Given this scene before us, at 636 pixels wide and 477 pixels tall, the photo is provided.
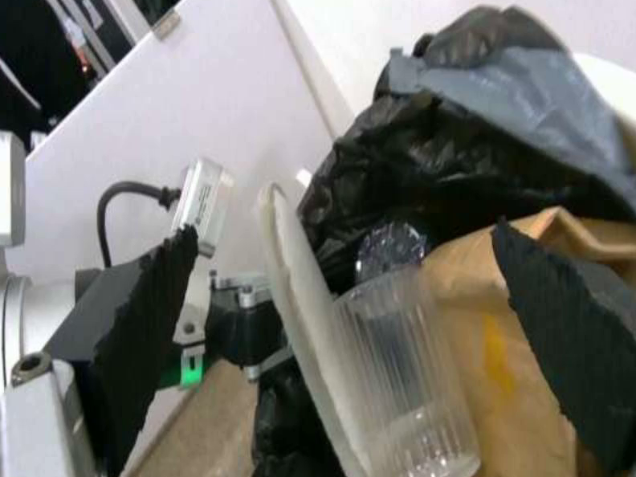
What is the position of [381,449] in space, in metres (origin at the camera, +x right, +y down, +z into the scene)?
(0.032, 0.080, 0.198)

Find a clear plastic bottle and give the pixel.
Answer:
(403,390)

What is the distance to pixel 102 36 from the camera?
2038mm

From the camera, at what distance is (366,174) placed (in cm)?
22.9

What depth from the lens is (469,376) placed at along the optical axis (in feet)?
0.62

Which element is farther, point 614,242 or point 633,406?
point 614,242

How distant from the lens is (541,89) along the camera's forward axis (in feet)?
0.50

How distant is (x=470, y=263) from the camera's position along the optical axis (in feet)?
0.55

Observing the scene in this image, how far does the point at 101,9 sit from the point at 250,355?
7.385ft

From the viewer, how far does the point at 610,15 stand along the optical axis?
33.9cm

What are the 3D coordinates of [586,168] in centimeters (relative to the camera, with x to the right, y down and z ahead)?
(10.0, -2.0, 14.7)

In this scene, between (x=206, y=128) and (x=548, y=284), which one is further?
(x=206, y=128)

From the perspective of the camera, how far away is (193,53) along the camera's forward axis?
25.97 inches

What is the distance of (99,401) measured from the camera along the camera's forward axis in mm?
75

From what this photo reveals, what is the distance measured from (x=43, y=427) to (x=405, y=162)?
184 millimetres

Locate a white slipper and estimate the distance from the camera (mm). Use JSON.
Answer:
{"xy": [303, 310], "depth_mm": 195}

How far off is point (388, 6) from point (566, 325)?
0.50 m

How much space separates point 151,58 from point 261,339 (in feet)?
1.72

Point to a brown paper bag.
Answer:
(507, 374)

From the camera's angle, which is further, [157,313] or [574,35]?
[574,35]
